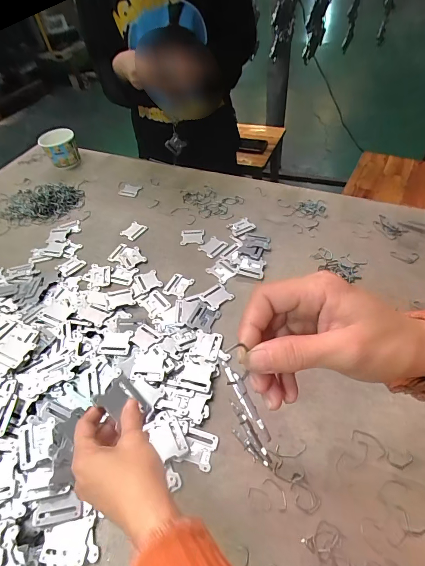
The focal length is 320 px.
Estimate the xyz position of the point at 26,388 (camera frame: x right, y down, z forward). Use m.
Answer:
(-0.261, 0.148, 0.455)

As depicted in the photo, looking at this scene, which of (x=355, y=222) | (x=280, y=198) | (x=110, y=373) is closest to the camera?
(x=110, y=373)

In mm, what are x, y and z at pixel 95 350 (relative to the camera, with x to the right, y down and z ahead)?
(-182, 105, 504)

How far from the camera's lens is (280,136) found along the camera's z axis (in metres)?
1.278

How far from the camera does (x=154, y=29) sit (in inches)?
28.56

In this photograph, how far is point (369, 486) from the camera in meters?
0.380

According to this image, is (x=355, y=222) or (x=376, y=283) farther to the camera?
(x=355, y=222)

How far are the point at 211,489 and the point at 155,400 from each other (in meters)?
0.130

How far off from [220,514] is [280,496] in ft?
0.240

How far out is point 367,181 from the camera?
1.042 meters

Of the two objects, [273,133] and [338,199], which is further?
[273,133]

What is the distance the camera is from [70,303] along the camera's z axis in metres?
0.575

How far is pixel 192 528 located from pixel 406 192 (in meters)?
1.114

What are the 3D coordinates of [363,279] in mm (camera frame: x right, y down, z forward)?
(270, -6, 579)

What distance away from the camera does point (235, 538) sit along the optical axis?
35.9 cm

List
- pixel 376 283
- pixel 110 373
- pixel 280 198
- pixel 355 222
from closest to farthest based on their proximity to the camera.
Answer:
pixel 110 373
pixel 376 283
pixel 355 222
pixel 280 198

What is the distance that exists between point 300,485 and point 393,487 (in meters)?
0.106

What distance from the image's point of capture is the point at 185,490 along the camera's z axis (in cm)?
39.3

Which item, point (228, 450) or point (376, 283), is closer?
point (228, 450)

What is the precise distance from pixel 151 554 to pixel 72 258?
579mm

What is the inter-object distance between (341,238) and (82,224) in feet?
1.888

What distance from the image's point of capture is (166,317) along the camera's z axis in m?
0.554

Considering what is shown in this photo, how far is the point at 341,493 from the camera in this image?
37.9 cm
